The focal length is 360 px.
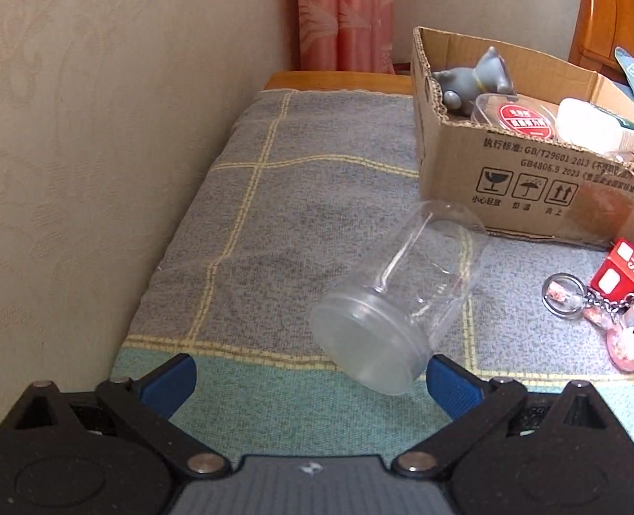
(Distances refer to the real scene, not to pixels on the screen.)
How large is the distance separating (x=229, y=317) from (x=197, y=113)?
180 millimetres

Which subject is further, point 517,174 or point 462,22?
point 462,22

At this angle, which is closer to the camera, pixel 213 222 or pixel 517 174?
pixel 517 174

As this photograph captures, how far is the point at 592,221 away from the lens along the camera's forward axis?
191 mm

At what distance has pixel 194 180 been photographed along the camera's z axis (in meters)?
0.27

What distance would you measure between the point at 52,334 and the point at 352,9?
24.20 inches

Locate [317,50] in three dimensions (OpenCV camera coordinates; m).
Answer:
(0.003, -0.367, 0.559)

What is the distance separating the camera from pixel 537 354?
0.542 ft

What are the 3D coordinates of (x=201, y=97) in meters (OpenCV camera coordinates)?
(-0.097, -0.137, 0.271)

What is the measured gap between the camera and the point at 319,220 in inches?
8.94

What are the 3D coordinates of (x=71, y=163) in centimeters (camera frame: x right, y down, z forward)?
(-11.7, -4.6, 13.8)

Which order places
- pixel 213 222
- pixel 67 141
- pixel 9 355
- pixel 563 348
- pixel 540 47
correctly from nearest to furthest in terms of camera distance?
pixel 9 355 → pixel 67 141 → pixel 563 348 → pixel 213 222 → pixel 540 47

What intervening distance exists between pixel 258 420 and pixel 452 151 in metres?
0.17

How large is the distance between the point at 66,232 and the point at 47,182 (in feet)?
0.09

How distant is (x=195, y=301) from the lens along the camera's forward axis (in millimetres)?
195

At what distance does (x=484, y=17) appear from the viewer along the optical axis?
96.3cm

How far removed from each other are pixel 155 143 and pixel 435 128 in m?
0.17

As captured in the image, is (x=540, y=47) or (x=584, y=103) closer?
(x=584, y=103)

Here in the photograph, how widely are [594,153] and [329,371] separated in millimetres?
195

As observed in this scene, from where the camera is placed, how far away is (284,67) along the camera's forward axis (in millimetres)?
546

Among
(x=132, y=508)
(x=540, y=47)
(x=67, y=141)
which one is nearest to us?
(x=132, y=508)

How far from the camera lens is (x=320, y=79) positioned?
38.6cm

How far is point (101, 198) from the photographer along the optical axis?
16.5 cm
